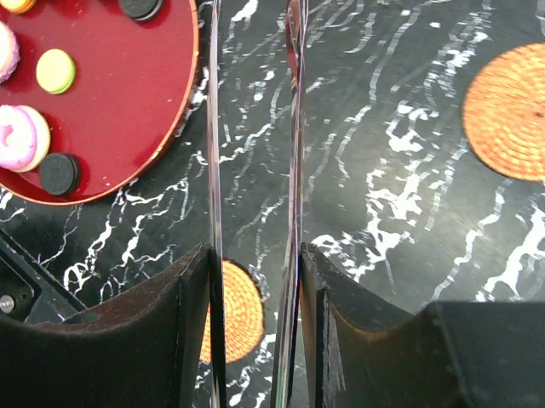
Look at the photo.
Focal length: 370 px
Operator: How long would a straight line from the pink toy donut near 12,136 to the round dark-red tray near 133,85 be in centimetres? Tell me briefly.
Robot: Just about 14.3 cm.
Operator: Of the pink toy donut near 12,136 and the surface at 400,76, which sits deeper in the scene? Tell me briefly.
Robot: Farther: the pink toy donut near 12,136
Operator: Is the distance from the camera to the round dark-red tray near 133,85 greater than the distance to the surface at 350,66? Reply YES or NO.
Robot: YES
Operator: The surface at 350,66 and the surface at 67,34: distance in centimetres? Tell me briefly.
Robot: Just about 30.4 cm.
